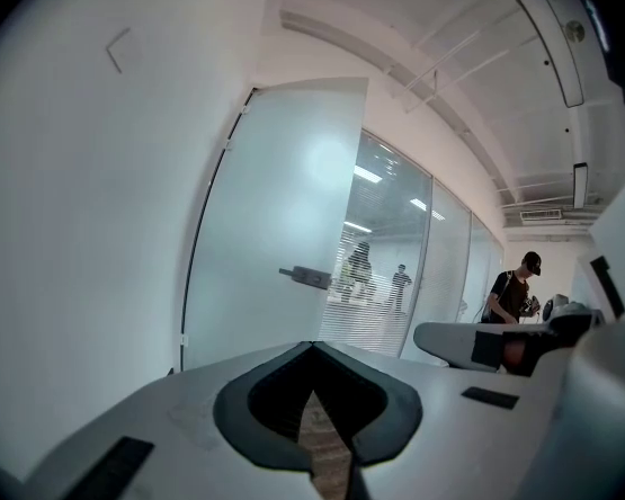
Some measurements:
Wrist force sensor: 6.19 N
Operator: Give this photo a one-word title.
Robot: Workspace
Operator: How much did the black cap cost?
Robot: The photo doesn't show what the cap cost, so I can't tell.
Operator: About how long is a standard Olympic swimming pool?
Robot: 50 metres
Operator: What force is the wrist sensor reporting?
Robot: The wrist sensor is reporting 6.19 N.
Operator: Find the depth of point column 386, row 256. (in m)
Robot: Somewhere near 1.431 m.
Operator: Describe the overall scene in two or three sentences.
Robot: A wide-angle view looks past a dark gripper into a white room with a frosted glass door and glass partitions. On the right, a person in a black cap and dark shirt stands looking down. Pipes and light fixtures run across the white ceiling.
